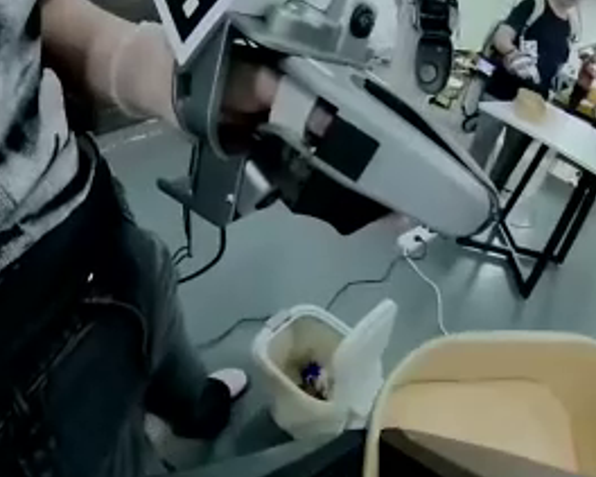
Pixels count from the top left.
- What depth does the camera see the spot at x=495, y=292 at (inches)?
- about 54.2 inches
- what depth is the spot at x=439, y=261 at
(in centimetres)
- about 153.4 centimetres
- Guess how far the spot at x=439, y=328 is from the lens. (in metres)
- about 1.236 metres
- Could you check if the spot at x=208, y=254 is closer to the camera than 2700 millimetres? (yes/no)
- yes
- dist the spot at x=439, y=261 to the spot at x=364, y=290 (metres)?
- about 0.443 metres
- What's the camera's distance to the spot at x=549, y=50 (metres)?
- about 1.275 metres
